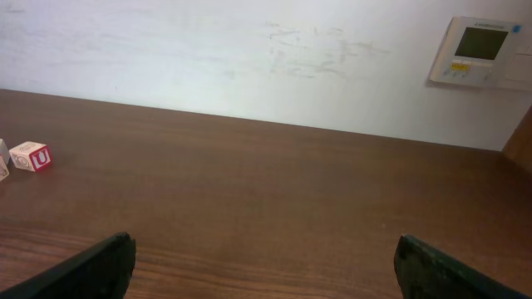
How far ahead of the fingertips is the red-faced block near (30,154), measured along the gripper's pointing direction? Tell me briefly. Still 25.7 cm.
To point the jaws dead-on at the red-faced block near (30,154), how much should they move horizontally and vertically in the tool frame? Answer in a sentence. The gripper should go 32.3 cm to the left and 8.8 cm down.
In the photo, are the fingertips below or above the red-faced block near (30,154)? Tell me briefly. In the photo, the fingertips are below the red-faced block near (30,154).
